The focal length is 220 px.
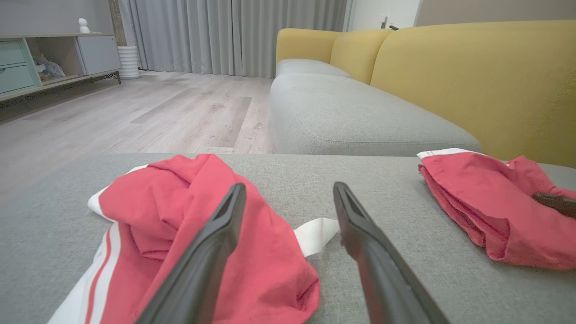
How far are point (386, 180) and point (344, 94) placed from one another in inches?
25.12

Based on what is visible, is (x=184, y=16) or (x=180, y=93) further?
(x=184, y=16)

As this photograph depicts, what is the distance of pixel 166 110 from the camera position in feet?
5.418

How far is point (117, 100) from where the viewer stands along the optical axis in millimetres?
1804

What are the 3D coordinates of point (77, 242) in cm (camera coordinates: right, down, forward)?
(-19.1, 6.4, 19.1)

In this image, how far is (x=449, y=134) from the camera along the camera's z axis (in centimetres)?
61.4

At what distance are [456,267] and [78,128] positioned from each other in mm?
1816

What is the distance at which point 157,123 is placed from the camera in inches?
55.78

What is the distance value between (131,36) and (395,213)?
3.952m

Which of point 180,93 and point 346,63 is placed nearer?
point 346,63

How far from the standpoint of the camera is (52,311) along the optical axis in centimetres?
13.8

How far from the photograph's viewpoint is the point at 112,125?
52.35 inches

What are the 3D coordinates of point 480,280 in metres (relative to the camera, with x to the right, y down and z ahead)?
(0.156, 0.088, 0.172)

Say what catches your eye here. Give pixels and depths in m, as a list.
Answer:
- garment (180, 202): 0.146 m
- low cabinet (49, 58): 1.727 m

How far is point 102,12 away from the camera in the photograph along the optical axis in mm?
2311

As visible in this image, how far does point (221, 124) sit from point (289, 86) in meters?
0.634

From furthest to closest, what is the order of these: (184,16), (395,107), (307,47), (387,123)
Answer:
(184,16) > (307,47) > (395,107) > (387,123)

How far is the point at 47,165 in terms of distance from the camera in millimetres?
919
